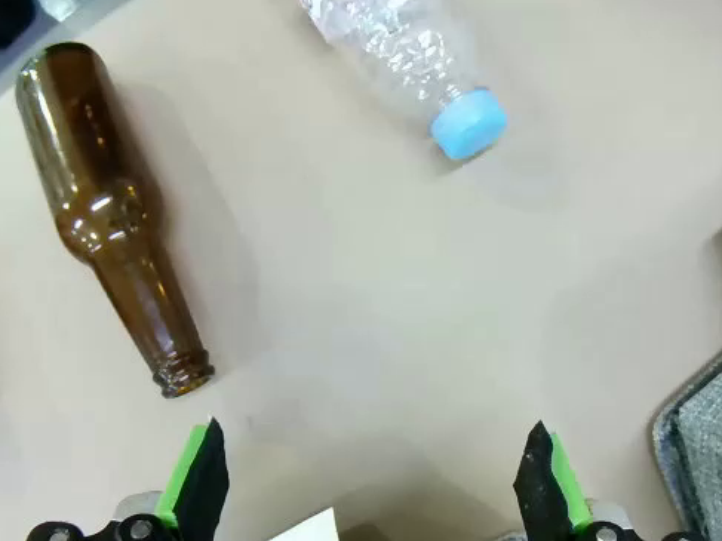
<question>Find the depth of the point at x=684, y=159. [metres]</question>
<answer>0.239</answer>
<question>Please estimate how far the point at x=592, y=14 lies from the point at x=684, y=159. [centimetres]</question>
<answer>9.3</answer>
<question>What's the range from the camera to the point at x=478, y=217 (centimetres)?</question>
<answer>24.4</answer>
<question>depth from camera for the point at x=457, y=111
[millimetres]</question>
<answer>219</answer>
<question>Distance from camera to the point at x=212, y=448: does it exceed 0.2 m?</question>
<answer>no</answer>
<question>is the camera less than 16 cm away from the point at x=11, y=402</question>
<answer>no</answer>
